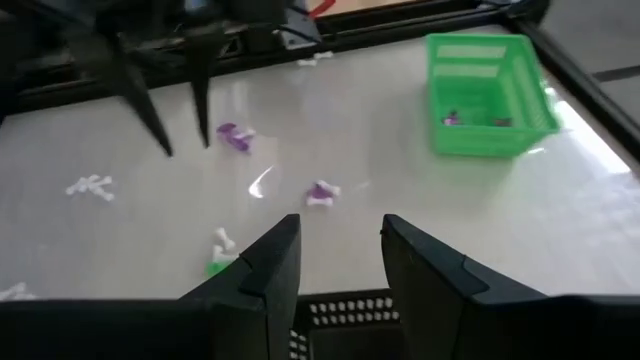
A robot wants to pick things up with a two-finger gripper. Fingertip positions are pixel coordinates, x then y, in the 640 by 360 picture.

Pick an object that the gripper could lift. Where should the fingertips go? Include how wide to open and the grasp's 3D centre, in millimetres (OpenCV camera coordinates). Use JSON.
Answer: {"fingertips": [[409, 98], [443, 101]], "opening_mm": 38, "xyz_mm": [125, -89, 374]}

